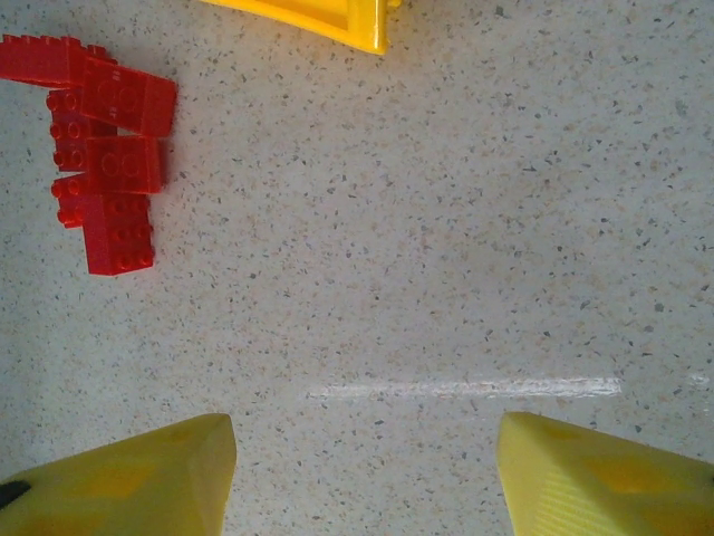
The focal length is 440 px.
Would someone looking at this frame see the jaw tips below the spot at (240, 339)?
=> Yes.
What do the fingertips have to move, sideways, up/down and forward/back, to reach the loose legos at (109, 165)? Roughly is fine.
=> Move 6in left, 1in up and 7in forward.
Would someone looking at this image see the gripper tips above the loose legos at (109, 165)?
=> No.
